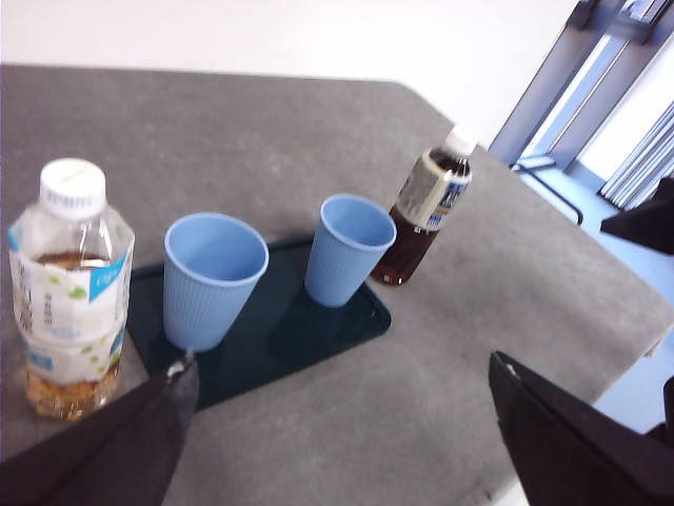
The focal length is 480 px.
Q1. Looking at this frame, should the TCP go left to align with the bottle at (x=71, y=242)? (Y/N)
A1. Y.

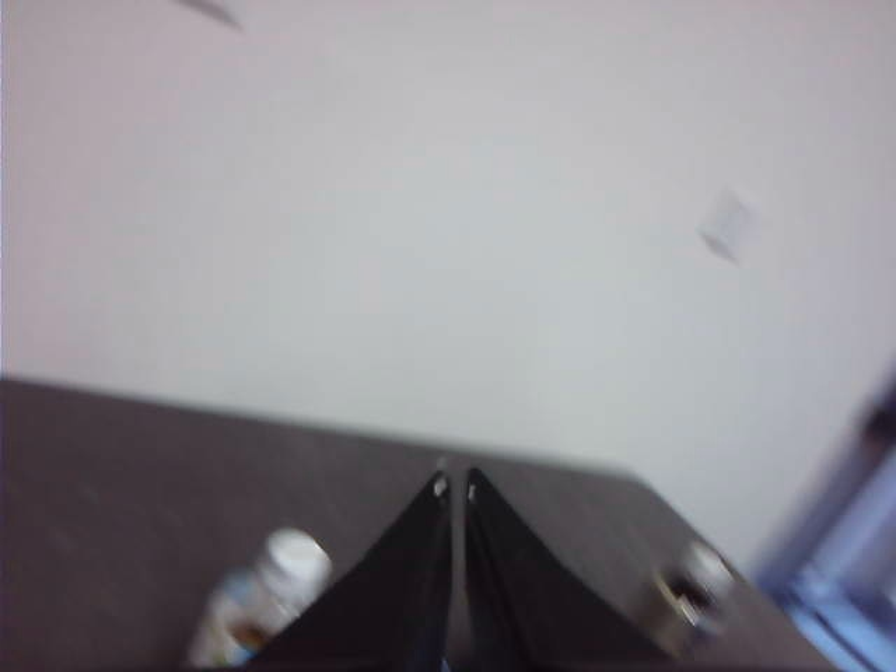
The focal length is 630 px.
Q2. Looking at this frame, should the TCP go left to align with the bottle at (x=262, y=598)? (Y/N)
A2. Y.

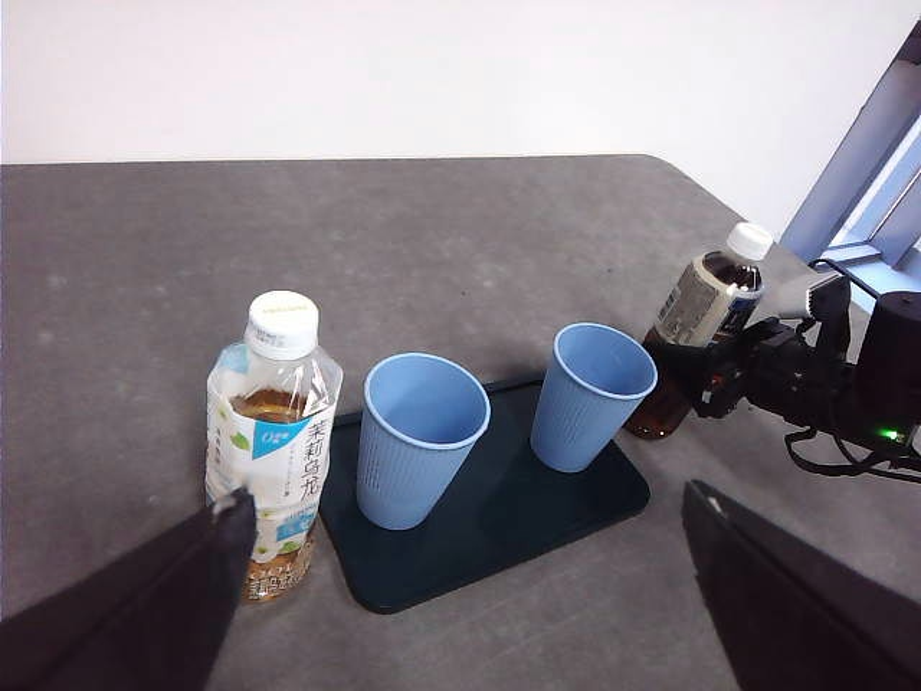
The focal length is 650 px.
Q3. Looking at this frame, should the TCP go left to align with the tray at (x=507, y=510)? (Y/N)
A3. N.

